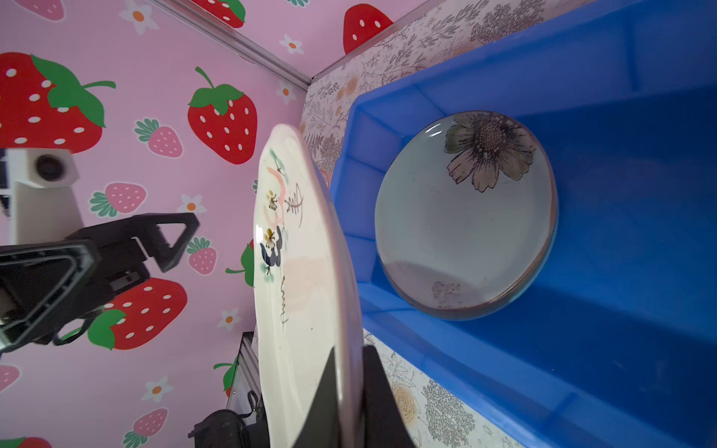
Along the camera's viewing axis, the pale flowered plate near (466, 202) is 26 centimetres out.
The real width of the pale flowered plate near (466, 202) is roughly 19 centimetres.
